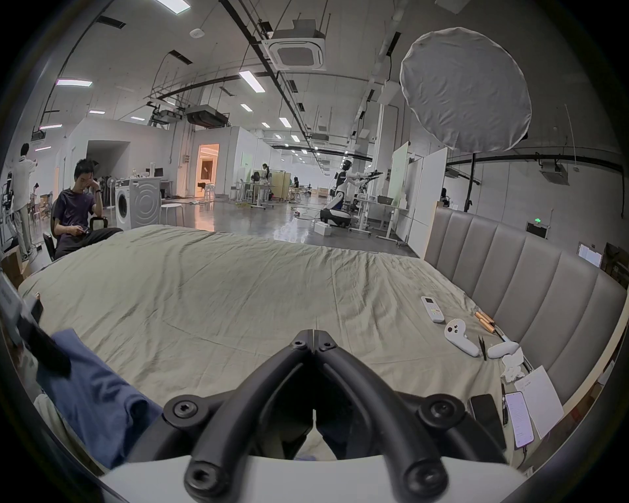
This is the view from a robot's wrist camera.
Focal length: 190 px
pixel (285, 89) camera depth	182.1 in
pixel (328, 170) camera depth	262.9 in
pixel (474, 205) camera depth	240.6 in
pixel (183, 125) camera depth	194.2 in
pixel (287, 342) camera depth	14.5 in
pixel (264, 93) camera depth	196.7 in
